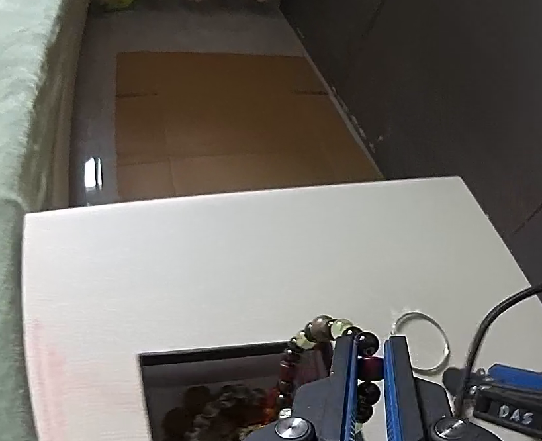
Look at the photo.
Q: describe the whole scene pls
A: A white tabletop fills the lower part of the view, with a dark rectangular area, a beaded bracelet at the gripper's fingers and a thin silver-coloured ring on it. Beyond it, a flat piece of brown cardboard lies on the grey floor. Pale green fabric runs along the left side and a dark surface is on the right.
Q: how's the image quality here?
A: Somewhat soft and grainy, but readable.
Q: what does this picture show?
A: A gripper with black and blue fingers is at a beaded bracelet on a white surface, with a silver-coloured ring beside it.
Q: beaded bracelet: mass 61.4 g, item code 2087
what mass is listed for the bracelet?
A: The bracelet's listed mass is 61.4 g.
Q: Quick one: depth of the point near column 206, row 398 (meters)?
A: Somewhere near 0.20 meters.
